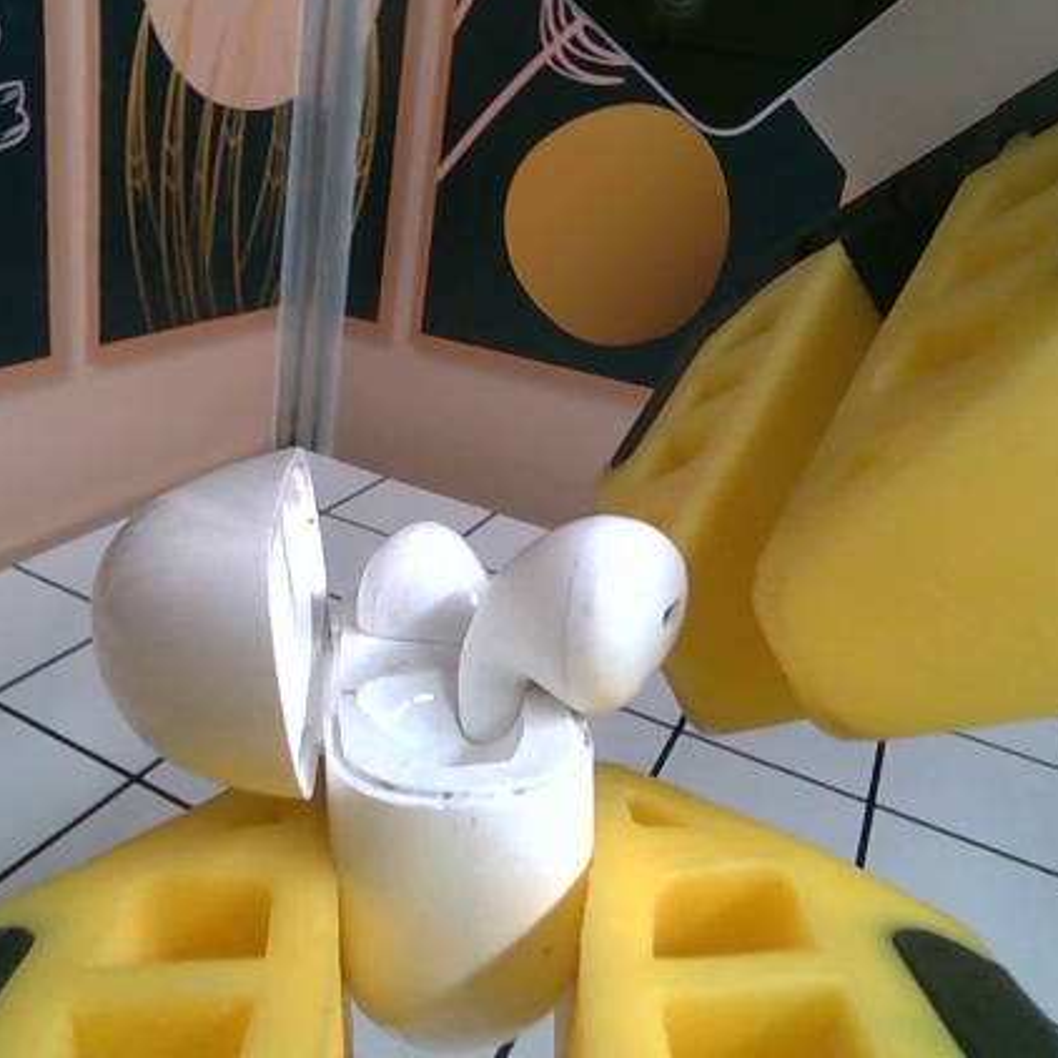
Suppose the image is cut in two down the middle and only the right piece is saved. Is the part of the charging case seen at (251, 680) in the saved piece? no
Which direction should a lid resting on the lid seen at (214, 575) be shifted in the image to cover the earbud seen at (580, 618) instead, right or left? right
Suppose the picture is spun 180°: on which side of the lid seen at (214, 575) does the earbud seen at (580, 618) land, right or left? left
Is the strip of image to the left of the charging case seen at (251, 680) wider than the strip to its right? no
